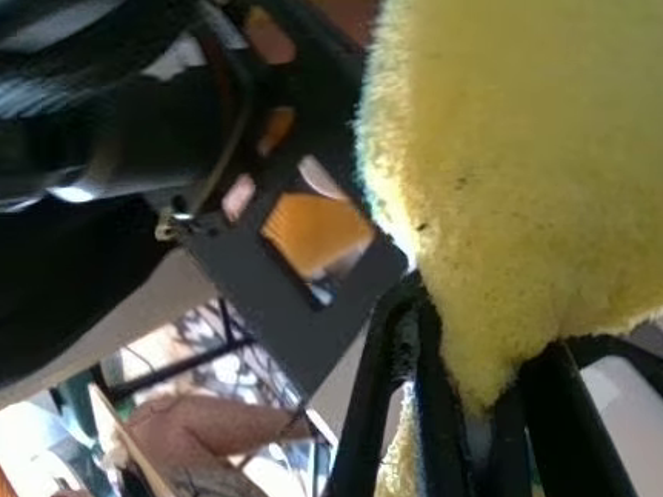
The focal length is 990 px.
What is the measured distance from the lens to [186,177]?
1.571ft

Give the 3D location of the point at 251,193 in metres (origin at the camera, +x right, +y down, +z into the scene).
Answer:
(-0.039, -0.025, 0.493)

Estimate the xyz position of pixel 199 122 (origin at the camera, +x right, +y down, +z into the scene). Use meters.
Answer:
(-0.060, -0.056, 0.467)

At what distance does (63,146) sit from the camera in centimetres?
40.4

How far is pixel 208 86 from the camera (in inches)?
18.43

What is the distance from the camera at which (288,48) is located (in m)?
0.469

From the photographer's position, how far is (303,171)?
0.475 meters

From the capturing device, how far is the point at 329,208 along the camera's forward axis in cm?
48.0

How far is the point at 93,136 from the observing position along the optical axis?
1.380ft

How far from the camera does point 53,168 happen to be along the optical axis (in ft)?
1.313

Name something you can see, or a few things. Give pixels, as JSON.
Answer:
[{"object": "sponge", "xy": [593, 100]}]
